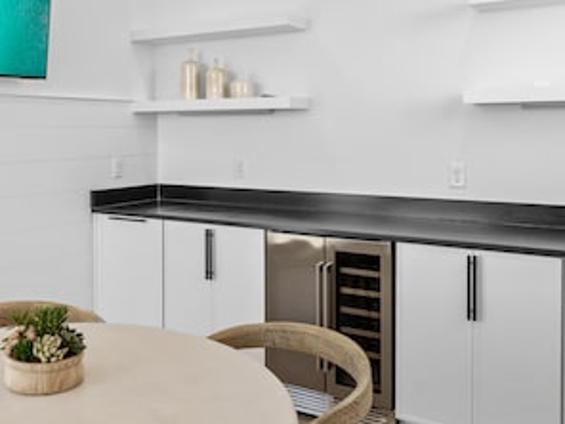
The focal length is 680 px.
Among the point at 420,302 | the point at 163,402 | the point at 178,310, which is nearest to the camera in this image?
the point at 163,402

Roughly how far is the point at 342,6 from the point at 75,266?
1.98 m

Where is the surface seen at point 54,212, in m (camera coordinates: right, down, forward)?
(-1.18, 0.01, 3.39)

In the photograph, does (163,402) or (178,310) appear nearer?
(163,402)

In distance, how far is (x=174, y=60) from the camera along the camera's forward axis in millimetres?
4042

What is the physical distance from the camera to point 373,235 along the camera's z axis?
118 inches

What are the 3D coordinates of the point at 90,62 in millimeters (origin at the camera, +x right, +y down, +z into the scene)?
(-1058, -828, 3581)

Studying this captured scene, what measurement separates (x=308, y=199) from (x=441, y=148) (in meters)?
0.74

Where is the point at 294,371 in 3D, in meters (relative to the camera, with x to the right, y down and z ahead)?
(0.04, 0.73, 3.26)

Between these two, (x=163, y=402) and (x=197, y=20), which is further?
(x=197, y=20)

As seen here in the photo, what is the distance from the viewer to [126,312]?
3622 mm

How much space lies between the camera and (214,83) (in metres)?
3.78

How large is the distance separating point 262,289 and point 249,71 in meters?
1.29

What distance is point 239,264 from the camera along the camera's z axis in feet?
10.9

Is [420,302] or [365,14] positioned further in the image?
[365,14]

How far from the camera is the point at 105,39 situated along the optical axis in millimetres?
3689

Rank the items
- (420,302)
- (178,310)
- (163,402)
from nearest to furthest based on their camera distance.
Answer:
(163,402) → (420,302) → (178,310)

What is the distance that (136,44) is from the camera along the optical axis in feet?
12.9

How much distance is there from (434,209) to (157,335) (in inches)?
75.0

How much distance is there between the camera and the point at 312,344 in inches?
79.1

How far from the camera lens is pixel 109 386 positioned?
1511mm

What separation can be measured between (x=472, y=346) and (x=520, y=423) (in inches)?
12.3

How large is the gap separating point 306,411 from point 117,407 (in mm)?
2015
